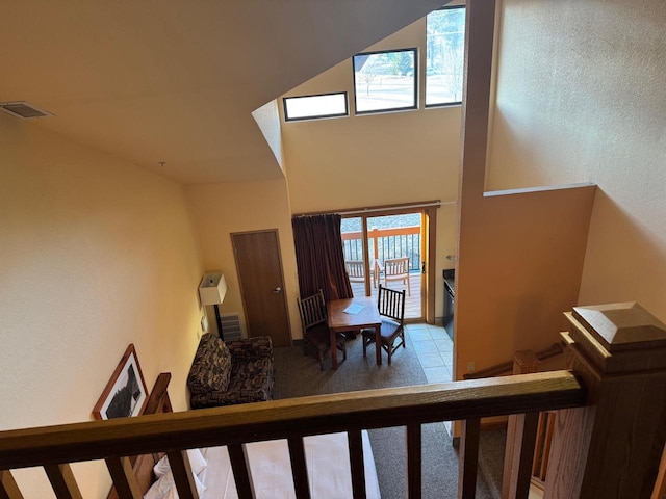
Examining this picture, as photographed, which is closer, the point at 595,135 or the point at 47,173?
the point at 47,173

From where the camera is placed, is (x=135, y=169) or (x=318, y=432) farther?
(x=135, y=169)

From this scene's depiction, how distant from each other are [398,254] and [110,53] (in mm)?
5100

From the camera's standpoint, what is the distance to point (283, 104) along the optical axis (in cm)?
493

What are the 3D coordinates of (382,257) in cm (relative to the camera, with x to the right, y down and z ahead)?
(80, 13, 606)

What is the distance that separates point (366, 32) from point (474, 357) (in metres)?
3.12

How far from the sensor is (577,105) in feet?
10.9

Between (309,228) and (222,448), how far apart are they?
2.97m

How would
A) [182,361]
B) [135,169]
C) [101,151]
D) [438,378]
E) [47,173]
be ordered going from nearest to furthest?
[47,173], [101,151], [135,169], [182,361], [438,378]

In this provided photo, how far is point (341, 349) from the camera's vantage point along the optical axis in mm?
5371

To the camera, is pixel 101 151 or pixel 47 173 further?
pixel 101 151

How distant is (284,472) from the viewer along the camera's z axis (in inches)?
121

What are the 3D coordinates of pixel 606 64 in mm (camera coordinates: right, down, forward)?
(2134, -1443, 2916)

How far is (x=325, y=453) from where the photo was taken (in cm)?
329

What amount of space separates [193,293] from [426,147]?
3692mm

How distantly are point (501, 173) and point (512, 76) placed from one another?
1152mm

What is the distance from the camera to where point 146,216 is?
11.5ft

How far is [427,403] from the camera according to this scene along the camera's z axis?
0.68 m

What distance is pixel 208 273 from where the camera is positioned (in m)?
5.34

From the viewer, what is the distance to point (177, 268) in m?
4.21

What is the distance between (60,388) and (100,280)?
2.56 ft

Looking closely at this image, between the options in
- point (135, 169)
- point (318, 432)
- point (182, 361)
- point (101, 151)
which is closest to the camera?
point (318, 432)

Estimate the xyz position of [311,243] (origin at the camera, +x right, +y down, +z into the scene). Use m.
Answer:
(-0.31, -0.08, 5.44)
